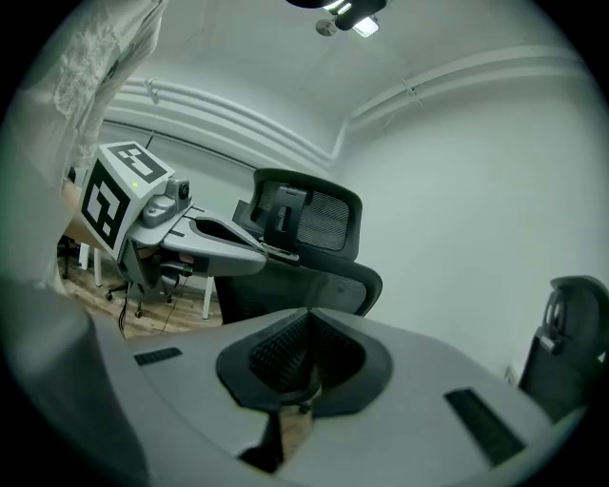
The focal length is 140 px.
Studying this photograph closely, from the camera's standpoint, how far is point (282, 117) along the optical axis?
1583 millimetres

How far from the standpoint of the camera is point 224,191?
170.0cm

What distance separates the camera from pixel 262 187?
300 millimetres

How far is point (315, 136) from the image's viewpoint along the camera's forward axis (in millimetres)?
1865

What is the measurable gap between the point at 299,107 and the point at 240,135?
1020 mm

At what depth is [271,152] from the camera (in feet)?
5.32

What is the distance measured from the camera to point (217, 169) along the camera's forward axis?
63.05 inches

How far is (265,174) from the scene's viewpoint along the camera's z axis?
0.29 meters

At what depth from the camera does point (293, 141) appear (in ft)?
5.30

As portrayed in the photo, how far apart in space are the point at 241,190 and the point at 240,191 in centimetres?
1.8

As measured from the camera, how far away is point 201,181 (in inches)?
60.48

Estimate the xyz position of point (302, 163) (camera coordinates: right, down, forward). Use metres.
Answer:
(-0.039, -1.035, 1.769)

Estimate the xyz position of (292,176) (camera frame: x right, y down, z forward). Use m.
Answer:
(-0.025, -0.129, 0.272)

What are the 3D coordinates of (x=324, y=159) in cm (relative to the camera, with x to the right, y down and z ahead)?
(28.0, -115.4, 185.8)
